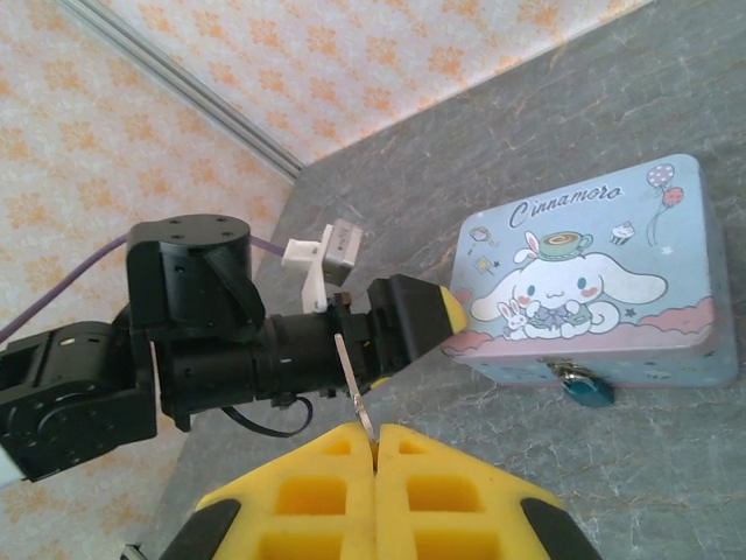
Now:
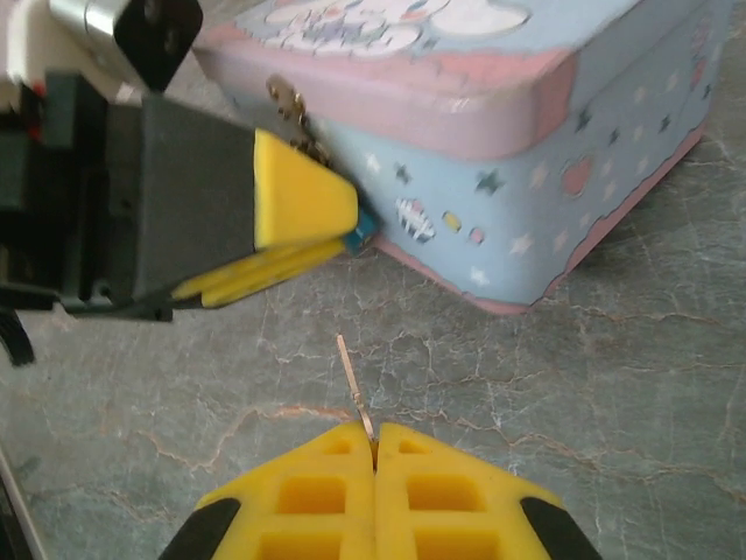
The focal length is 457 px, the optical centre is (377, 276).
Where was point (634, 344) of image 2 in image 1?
[685, 424]
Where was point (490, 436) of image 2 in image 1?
[613, 502]
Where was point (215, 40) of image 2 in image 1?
moved
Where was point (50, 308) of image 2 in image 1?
moved
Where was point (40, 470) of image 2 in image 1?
out of view
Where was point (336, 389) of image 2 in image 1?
hidden
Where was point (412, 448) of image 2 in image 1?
on the gripper
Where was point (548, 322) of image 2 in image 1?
[628, 420]
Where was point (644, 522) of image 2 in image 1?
[727, 534]
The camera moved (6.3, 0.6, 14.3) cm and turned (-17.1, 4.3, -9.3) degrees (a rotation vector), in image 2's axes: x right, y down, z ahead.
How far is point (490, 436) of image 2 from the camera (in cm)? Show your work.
In image 1: (613, 502)
Lens distortion: small
With the camera's turn undone = (613, 502) rotated by (17.1, -4.3, 9.3) degrees = (526, 373)
Parallax in y = 373 - 436 = -63 px
Pixels from centre = 373 - 276 = 97 px
Depth = (focal length · move down - pixels from centre · move ahead) / parallax = (457 · 0.6 - 97 · 14.3) / (-63) = (274.2 - 1387.1) / (-63) = -1112.9 / (-63) = 17.7 cm
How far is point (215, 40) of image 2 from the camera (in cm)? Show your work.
In image 1: it moved, so can't triangulate
Depth by eye ≈ 17.8 cm
